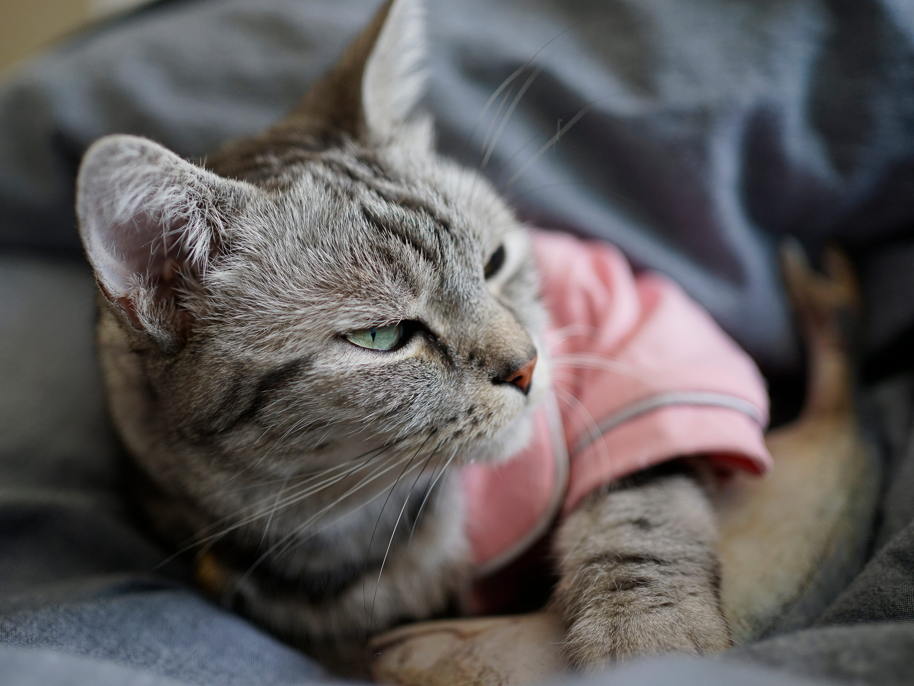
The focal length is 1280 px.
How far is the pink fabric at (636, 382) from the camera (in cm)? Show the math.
Edge pixels: (535, 230), (535, 542)
Real span ≈ 9.2 cm
Apparent span = 542 - 230 = 312 px
Depth = focal length · real span / apparent span = 1280 · 9.2 / 312 = 37.7 cm
